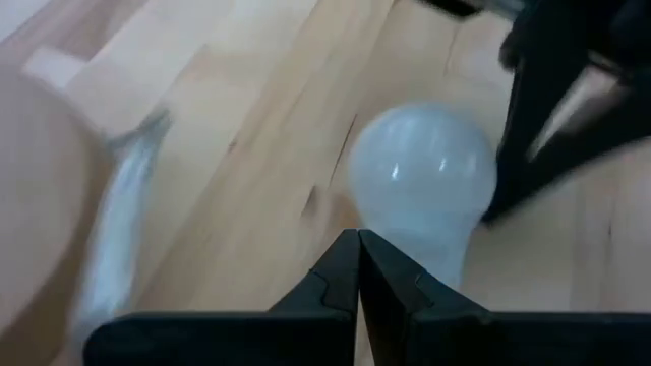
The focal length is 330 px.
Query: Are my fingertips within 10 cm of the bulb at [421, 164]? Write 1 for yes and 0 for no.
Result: 1
